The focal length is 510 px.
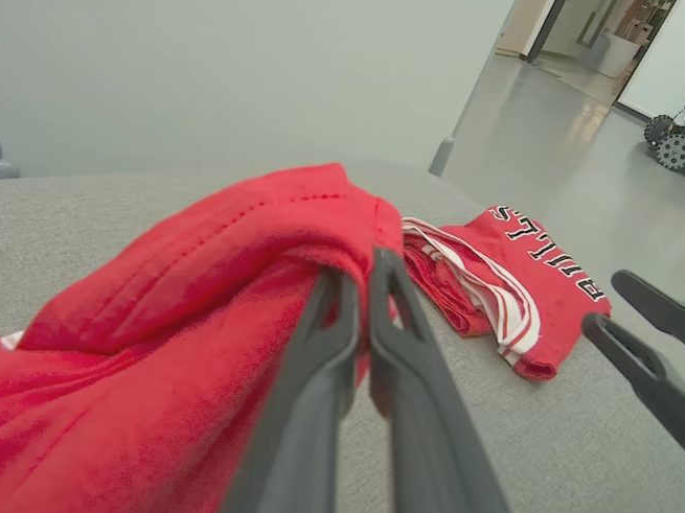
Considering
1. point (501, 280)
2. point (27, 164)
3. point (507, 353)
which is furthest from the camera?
point (27, 164)

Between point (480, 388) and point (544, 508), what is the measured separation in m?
0.082

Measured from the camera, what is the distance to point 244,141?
2.899ft

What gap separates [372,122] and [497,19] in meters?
0.363

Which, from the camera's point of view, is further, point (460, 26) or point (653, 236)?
point (653, 236)

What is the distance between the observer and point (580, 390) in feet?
1.317

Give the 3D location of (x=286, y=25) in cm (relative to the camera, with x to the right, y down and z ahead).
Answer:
(-8.7, -36.4, 78.6)

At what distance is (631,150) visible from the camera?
295.5cm

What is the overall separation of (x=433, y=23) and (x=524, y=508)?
2.964 ft

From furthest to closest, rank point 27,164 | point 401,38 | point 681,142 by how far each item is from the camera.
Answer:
point 681,142 → point 401,38 → point 27,164

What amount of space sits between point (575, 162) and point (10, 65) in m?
2.466

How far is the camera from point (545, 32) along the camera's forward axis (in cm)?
417.1

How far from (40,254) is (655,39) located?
4442 mm

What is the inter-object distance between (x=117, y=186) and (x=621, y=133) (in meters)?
3.518

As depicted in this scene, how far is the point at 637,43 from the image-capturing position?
4037 mm

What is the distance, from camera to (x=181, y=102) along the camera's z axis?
0.768 metres

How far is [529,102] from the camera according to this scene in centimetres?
317.6

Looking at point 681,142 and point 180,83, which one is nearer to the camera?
point 180,83

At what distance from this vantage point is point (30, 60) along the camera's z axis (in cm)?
61.2

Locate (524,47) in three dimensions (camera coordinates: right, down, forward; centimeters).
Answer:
(154.9, -177.5, 421.4)

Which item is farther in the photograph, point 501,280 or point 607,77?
point 607,77

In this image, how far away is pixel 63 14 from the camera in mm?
598

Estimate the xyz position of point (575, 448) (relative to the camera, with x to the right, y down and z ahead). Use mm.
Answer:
(162, 133, 353)
